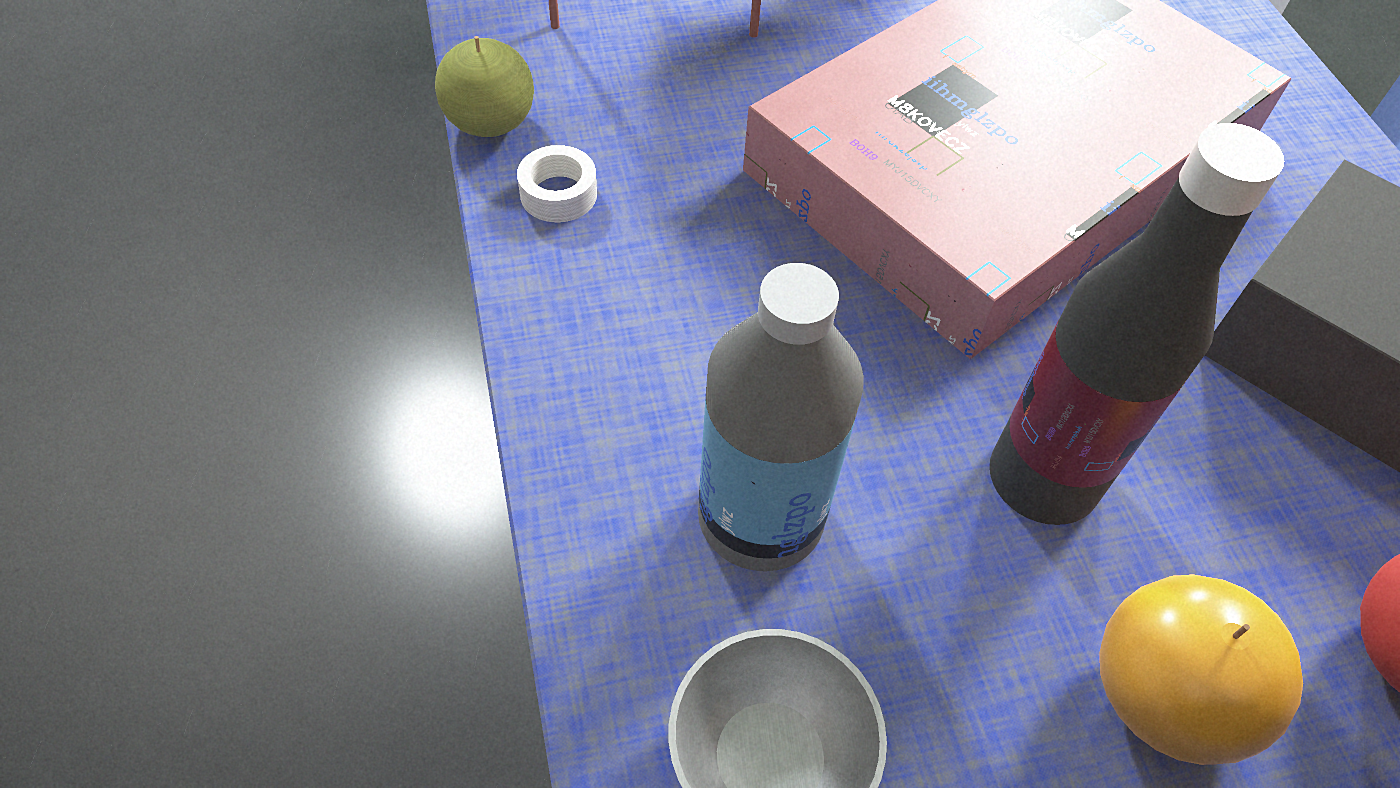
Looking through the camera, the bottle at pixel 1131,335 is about 0.433 meters away.
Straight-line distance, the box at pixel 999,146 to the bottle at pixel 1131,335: 0.236 meters.
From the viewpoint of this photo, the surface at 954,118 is 0.647 meters away.
